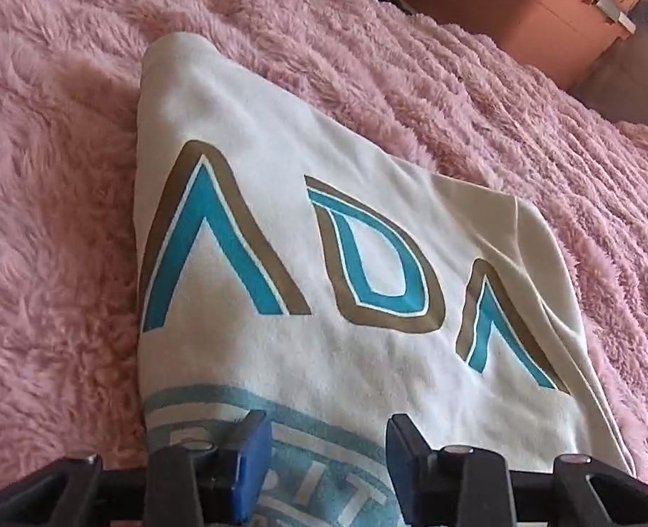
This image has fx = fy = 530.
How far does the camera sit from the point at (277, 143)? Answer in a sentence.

The depth is 25.0 centimeters.

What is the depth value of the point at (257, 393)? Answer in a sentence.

I'd say 15.9 centimeters.

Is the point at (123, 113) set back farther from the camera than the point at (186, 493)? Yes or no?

Yes

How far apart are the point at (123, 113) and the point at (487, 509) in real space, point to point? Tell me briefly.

23.7 centimeters or so.

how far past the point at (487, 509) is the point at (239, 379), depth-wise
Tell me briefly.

Around 8.7 centimeters deeper.

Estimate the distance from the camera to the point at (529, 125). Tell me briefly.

Somewhere near 61.6 centimeters.

